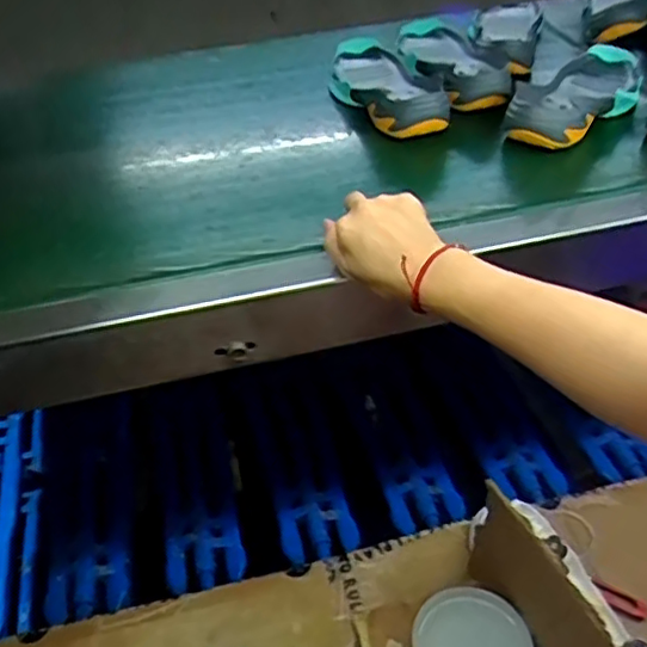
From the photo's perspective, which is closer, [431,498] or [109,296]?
[109,296]

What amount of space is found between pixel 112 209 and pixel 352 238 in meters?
0.29

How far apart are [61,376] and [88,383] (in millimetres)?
23

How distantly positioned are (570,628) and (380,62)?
27.45 inches

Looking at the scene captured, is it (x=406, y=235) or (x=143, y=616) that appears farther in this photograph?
(x=143, y=616)

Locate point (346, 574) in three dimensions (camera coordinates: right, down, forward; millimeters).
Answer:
(26, 279, 770)

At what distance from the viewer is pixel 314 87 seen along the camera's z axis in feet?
2.95

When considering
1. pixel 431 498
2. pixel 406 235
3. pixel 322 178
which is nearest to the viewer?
pixel 406 235

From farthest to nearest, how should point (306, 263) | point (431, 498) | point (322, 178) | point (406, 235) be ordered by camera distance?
point (431, 498) > point (322, 178) > point (306, 263) > point (406, 235)

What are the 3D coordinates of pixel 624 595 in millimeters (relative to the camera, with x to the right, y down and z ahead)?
(320, 288, 736)

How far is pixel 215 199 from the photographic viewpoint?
695 millimetres

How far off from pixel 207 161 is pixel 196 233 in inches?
5.37

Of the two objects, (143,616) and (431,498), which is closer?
(143,616)

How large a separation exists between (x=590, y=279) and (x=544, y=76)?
34.6cm

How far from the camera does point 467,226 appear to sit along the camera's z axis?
2.038 feet

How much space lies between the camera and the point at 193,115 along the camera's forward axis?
836mm

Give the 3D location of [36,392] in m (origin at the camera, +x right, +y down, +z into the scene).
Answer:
(-0.240, 0.057, 0.580)

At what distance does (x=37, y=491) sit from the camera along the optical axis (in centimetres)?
118.4

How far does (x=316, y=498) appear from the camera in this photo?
917mm

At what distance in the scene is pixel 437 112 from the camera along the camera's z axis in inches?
29.81

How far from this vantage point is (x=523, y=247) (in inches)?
23.30

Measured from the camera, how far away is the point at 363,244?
53.4 centimetres

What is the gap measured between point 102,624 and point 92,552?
128 mm
